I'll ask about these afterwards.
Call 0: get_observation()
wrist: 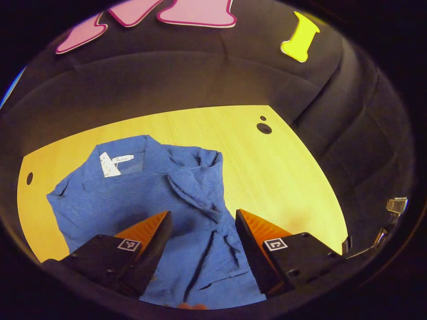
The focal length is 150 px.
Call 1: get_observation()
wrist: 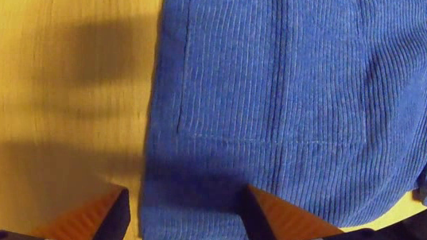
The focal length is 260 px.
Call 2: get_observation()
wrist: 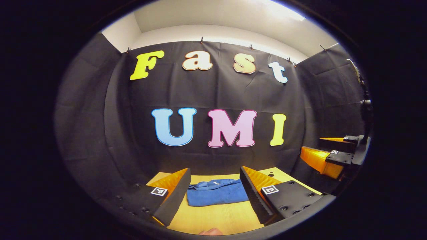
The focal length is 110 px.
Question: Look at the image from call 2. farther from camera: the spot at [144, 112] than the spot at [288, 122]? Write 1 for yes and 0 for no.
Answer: 0

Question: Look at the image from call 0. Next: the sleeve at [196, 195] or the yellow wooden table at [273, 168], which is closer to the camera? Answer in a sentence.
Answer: The sleeve is closer to the camera.

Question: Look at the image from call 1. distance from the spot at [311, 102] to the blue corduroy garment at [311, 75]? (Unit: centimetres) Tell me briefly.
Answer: Just about 1.6 cm.

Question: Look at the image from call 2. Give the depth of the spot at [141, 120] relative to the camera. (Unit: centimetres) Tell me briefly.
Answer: Depth: 70.5 cm.

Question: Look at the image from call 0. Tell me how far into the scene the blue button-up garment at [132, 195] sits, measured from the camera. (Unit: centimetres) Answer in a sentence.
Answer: It's roughly 24.7 cm from the lens.

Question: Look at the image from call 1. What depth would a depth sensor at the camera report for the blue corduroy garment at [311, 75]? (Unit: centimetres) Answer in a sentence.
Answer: It's about 12.8 cm away.

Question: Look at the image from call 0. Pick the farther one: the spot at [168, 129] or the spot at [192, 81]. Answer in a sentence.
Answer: The spot at [168, 129] is the more distant one.

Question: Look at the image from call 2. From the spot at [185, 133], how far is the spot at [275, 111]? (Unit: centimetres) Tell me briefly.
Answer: Just about 76.7 cm.

